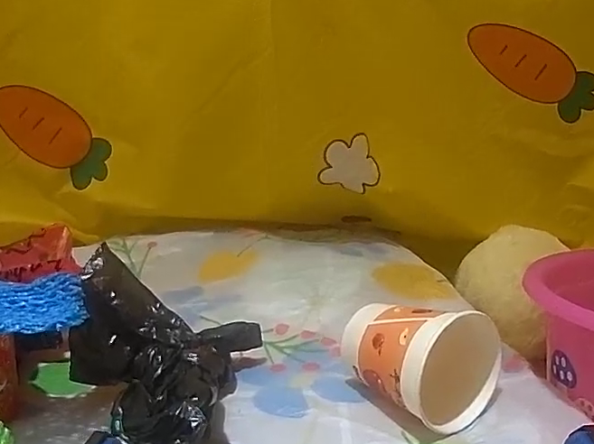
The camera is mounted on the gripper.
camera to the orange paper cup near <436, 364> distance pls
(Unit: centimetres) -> 29.9 centimetres
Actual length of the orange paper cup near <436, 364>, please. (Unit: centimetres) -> 9.2 centimetres
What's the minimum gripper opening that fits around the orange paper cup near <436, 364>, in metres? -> 0.061 metres
